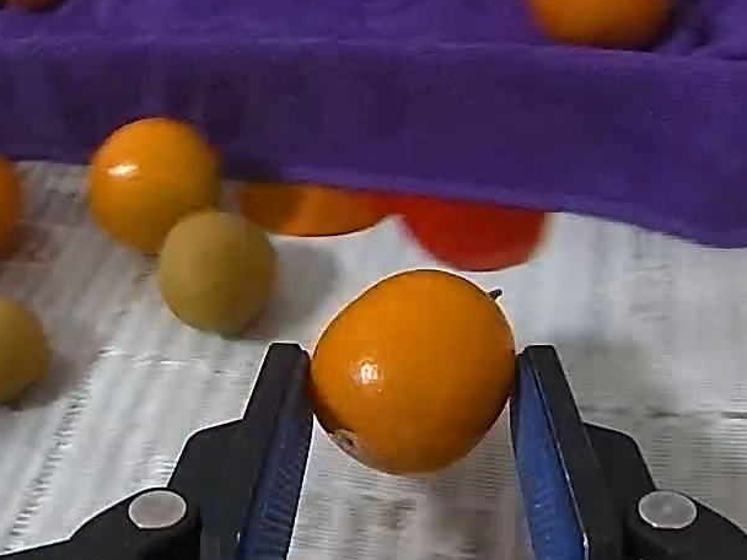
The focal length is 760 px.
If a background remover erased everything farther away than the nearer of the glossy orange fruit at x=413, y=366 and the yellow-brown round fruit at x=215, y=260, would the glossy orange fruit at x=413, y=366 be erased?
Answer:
no
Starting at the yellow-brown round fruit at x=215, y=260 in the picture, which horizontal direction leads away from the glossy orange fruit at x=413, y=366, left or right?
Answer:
left
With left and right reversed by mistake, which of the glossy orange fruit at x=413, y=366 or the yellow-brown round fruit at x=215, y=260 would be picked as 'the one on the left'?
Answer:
the glossy orange fruit
